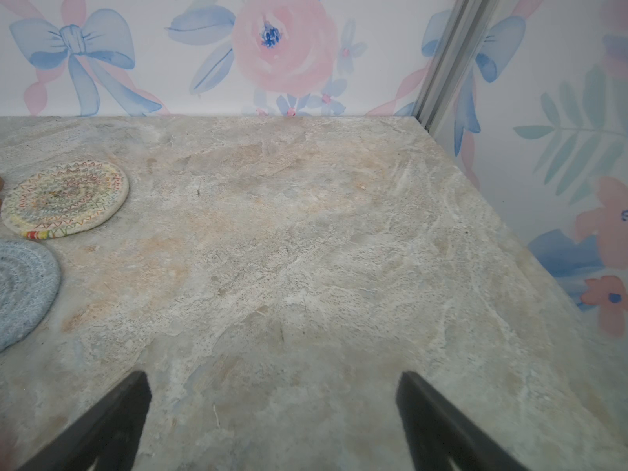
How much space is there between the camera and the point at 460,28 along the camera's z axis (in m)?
0.378

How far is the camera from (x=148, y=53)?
32.4cm

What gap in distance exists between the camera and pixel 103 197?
0.228 meters

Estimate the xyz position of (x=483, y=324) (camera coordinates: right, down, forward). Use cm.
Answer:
(12.2, 6.1, 21.7)

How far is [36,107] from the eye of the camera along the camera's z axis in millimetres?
327

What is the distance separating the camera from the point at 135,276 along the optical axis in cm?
18.8

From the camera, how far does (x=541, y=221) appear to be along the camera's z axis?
32.5 cm

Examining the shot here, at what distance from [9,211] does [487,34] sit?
1.855 ft

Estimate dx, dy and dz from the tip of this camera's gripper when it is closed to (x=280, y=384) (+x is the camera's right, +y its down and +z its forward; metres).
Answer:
(-0.006, 0.036, 0.070)

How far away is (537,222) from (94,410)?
1.324ft

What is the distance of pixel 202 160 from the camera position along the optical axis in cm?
29.3

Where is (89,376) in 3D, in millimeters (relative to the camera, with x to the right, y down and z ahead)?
(-136, 81, 142)

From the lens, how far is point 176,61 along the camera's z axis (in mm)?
339

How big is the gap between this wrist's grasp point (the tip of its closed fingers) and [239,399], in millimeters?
79

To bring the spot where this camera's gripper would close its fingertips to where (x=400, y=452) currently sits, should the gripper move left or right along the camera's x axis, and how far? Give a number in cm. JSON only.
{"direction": "right", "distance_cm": 6.2}

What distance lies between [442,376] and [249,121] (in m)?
0.342

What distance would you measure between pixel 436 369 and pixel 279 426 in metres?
0.108

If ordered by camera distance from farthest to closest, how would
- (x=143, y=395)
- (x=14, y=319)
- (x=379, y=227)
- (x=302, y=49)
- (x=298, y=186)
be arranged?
(x=302, y=49) → (x=298, y=186) → (x=379, y=227) → (x=14, y=319) → (x=143, y=395)

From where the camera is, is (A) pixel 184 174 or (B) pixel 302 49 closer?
(A) pixel 184 174

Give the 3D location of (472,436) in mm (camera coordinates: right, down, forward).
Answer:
(37, 45, 70)

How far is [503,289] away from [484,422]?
0.106 metres

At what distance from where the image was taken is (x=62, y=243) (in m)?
0.196

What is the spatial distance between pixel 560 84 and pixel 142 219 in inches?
16.79

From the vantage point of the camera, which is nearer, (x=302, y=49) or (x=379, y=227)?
(x=379, y=227)

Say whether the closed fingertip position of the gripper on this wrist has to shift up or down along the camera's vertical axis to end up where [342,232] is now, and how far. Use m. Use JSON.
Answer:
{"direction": "up", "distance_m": 0.053}

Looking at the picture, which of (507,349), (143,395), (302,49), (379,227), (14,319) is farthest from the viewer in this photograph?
(302,49)

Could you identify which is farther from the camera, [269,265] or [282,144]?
[282,144]
